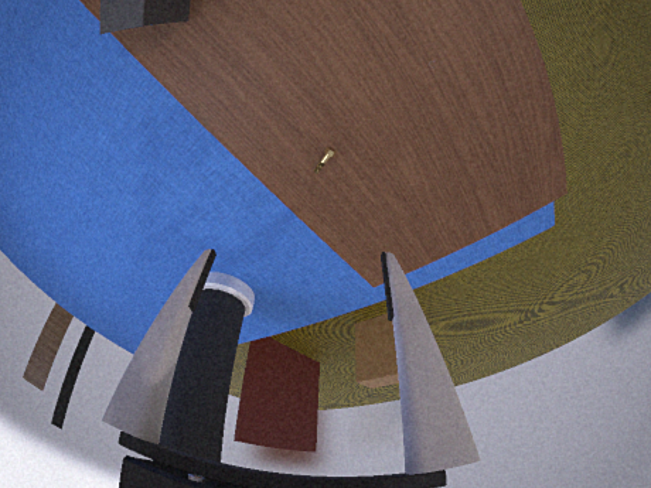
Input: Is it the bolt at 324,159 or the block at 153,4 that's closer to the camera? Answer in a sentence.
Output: In the depth comparison of the bolt at 324,159 and the block at 153,4, the closer one is the block.
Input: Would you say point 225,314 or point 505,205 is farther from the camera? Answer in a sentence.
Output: Comparing point 505,205 and point 225,314, the more distant object is point 225,314.
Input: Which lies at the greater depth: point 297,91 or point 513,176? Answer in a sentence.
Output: Between point 297,91 and point 513,176, the more distant from the lens is point 513,176.
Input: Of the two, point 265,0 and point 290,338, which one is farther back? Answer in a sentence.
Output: In terms of distance to the camera, between point 265,0 and point 290,338 the larger belongs to point 290,338.
